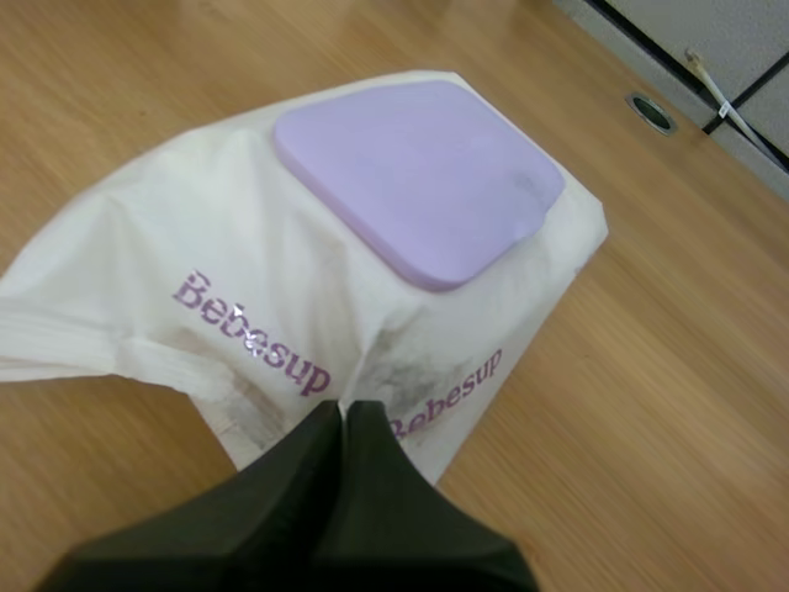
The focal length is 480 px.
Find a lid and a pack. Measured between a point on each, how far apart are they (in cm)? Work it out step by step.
Lid: pixel (413, 173), depth ≈ 15.2 cm
Pack: pixel (248, 259), depth ≈ 12.6 cm
Difference across the image ≈ 5.3 cm
Depth difference = 15.2 - 12.6 = 2.6 cm
Total distance = √(difference across the image² + depth difference²) = √(5.3² + 2.6²) = 5.9 cm
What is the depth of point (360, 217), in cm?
13.2
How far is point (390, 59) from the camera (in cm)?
34.8
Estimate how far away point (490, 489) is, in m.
0.189
